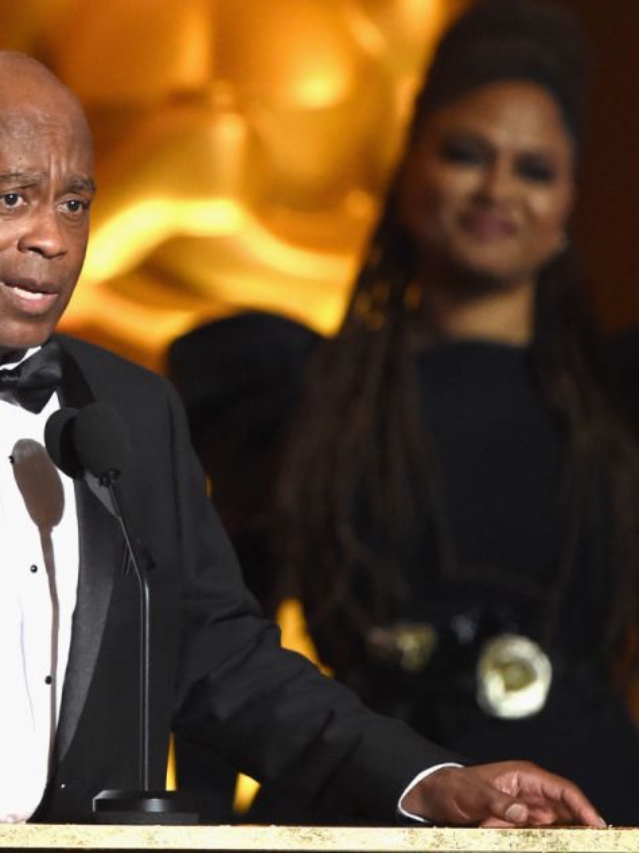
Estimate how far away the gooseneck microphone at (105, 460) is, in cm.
1423.9
